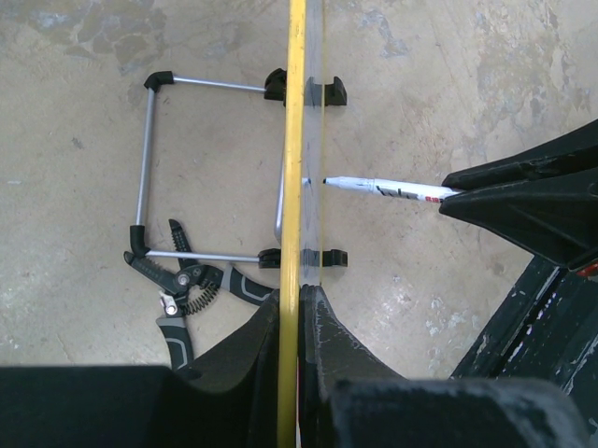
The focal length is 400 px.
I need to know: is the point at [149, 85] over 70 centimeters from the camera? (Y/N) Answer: N
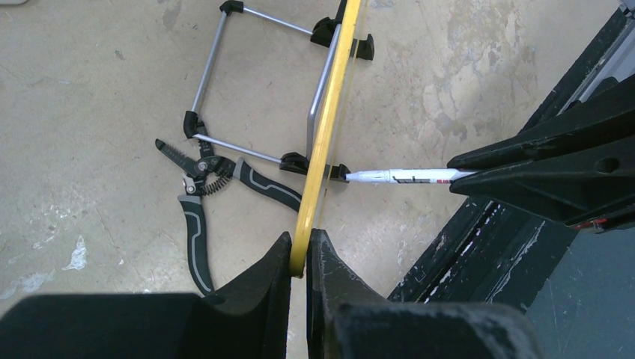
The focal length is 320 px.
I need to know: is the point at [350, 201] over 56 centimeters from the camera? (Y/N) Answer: N
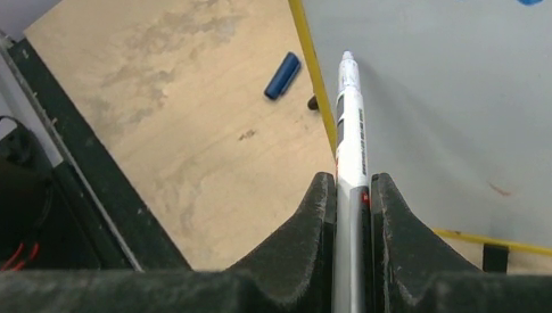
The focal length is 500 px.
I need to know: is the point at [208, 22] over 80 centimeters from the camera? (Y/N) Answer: N
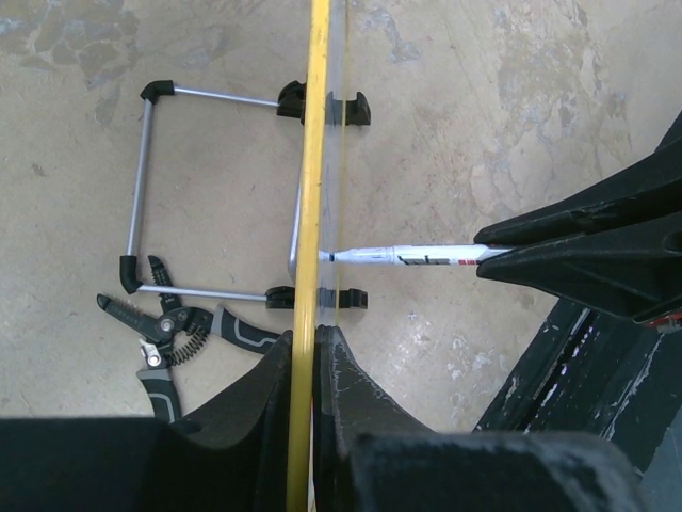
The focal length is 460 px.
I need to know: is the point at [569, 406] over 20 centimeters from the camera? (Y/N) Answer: Y
